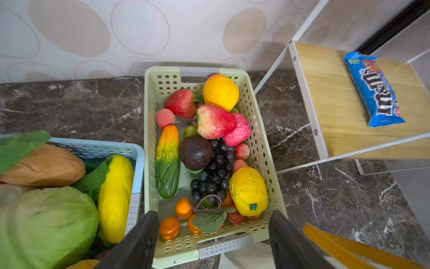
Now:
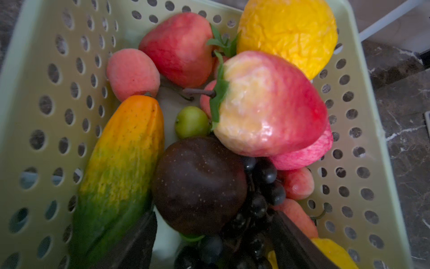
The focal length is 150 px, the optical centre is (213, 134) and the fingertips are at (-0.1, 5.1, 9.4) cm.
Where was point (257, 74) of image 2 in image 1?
[205, 112]
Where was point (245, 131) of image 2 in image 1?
[206, 129]
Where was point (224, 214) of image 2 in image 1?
[203, 158]
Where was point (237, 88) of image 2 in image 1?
[201, 117]
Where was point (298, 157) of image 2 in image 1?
[233, 137]
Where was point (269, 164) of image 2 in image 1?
[223, 142]
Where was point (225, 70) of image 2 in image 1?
[197, 112]
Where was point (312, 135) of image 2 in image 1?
[227, 127]
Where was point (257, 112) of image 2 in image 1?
[207, 123]
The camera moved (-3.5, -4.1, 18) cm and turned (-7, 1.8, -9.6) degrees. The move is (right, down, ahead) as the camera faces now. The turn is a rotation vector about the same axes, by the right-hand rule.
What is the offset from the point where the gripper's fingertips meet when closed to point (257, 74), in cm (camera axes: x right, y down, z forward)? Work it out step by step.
Same point in image 1: (205, 112)
Lens distortion: small
With the camera's turn undone = (205, 112) rotated by (7, -1.8, 9.6) degrees = (205, 91)
Shift in x = 205 - 257 = -52 px
Pixels from centre = 205 - 213 = -8 px
Depth = (focal length · move right - pixels from centre · move ahead) / shift = (150 · (-3.5) - (-8) · 18) / (-52) = (-525 - (-144)) / (-52) = -381 / (-52) = 7.3 cm
Right of the camera ≈ 2.2 cm
Down from the camera ≈ -2.7 cm
Offset = (right, down, depth) - fingertips = (2.2, -2.7, 7.3) - (-0.1, 5.1, 9.4) = (2.3, -7.8, -2.1) cm
Would closing now pinch that exact spot? no
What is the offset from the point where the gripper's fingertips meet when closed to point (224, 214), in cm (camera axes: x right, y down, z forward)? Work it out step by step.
Same point in image 1: (203, 158)
Lens distortion: small
With the camera's turn undone = (203, 158) rotated by (7, -1.8, 9.6) degrees = (196, 137)
Shift in y = 137 - 214 = -77 px
Pixels from centre = 137 - 134 = 3 px
Depth = (focal length · move down - pixels from centre · move ahead) / shift = (150 · (-4.1) - 3 · 18) / (-77) = (-615 - 54) / (-77) = -669 / (-77) = 8.7 cm
Right of the camera ≈ 0.6 cm
Down from the camera ≈ 4.3 cm
Offset = (right, down, depth) - fingertips = (0.6, 4.3, 8.7) - (-0.1, 5.1, 9.4) = (0.7, -0.8, -0.7) cm
Would closing now pinch that exact spot? maybe
